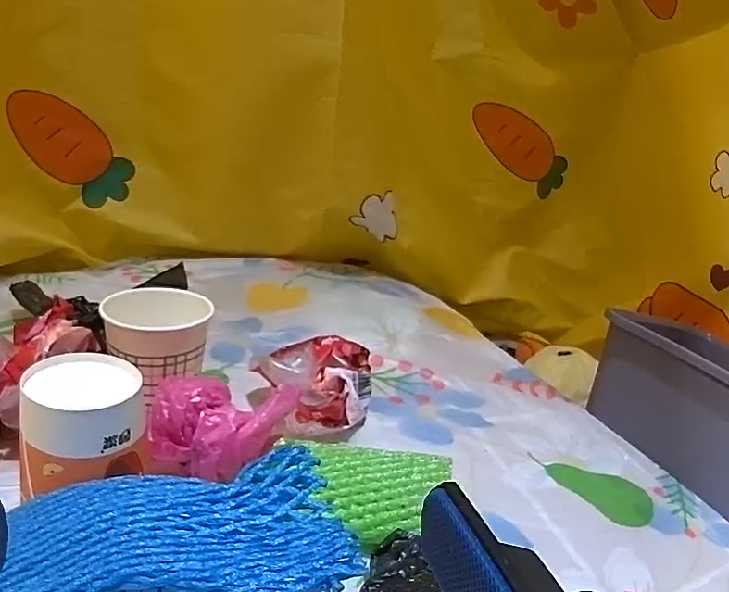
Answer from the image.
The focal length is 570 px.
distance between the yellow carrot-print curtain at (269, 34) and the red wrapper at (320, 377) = 13.6 inches
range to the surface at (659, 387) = 15.7 inches
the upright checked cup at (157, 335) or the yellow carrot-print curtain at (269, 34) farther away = the yellow carrot-print curtain
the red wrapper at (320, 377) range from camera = 14.1 inches
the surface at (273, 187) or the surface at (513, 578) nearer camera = the surface at (513, 578)
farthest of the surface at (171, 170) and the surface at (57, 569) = the surface at (171, 170)
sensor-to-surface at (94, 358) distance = 9.1 inches
